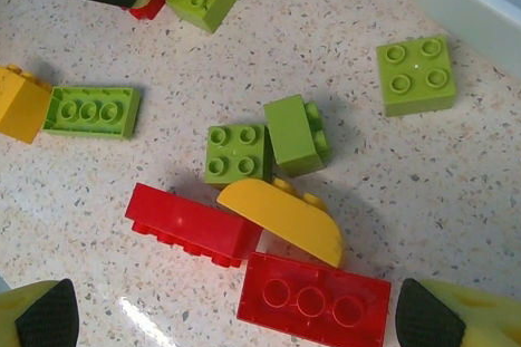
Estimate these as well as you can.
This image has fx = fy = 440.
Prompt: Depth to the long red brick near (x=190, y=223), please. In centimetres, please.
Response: 21.1 centimetres.

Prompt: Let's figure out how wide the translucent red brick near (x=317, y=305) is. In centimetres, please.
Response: 3.1 centimetres.

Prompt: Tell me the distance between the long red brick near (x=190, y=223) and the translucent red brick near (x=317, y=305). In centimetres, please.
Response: 6.9 centimetres.

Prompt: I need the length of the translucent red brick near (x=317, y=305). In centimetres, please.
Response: 6.3 centimetres.

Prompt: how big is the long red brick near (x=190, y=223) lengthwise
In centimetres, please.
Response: 6.8 centimetres.

